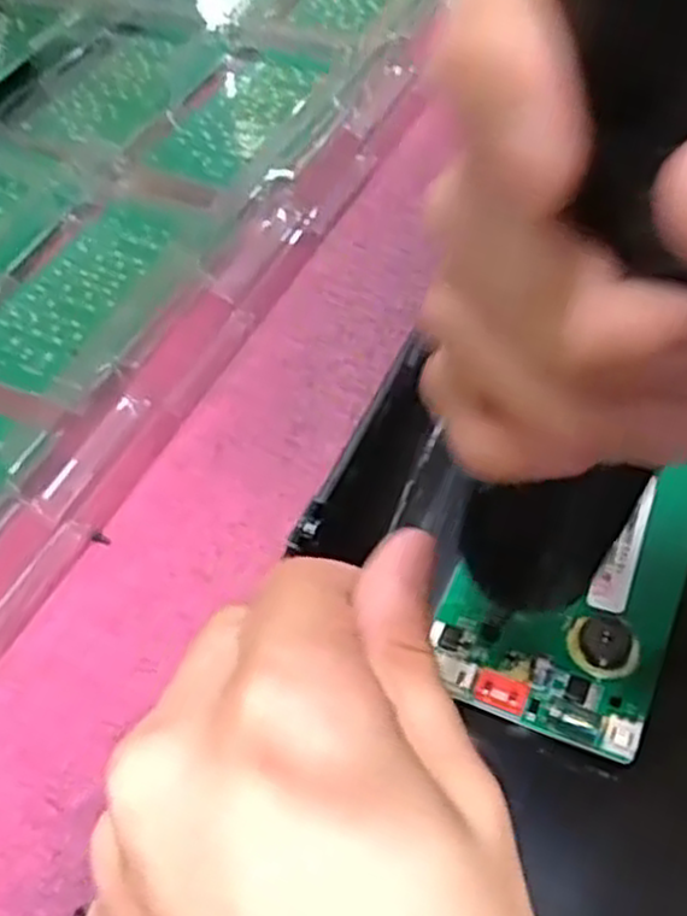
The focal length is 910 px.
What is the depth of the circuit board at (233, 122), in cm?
39.4
